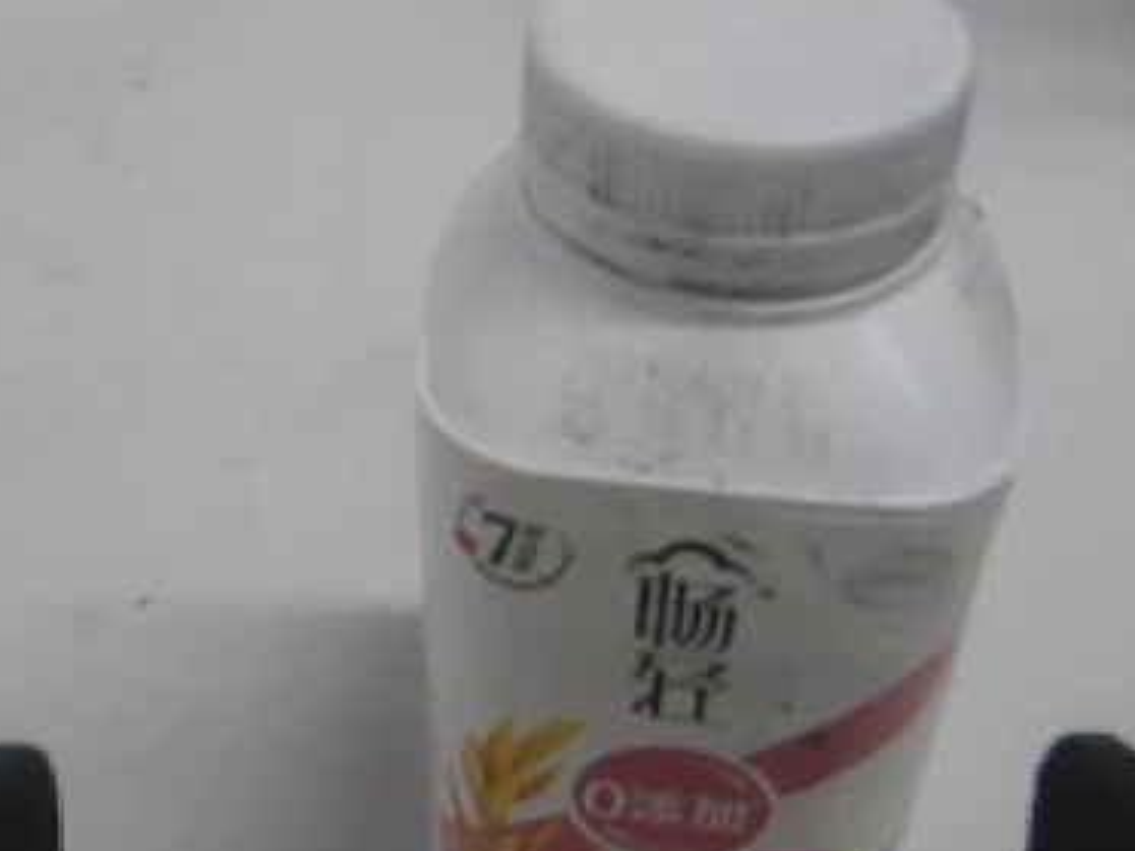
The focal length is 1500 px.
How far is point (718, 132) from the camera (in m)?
0.118
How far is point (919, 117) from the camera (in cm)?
12.1
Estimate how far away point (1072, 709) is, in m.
0.219
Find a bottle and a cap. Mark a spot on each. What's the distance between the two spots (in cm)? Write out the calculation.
Bottle: pixel (718, 394), depth: about 12.7 cm
Cap: pixel (745, 99), depth: about 12.1 cm
Difference across the image: about 2.4 cm
Depth difference = 12.7 - 12.1 = 0.6 cm
Total distance = sqrt(difference across the image^2 + depth difference^2) = sqrt(2.4^2 + 0.6^2) = 2.5 cm
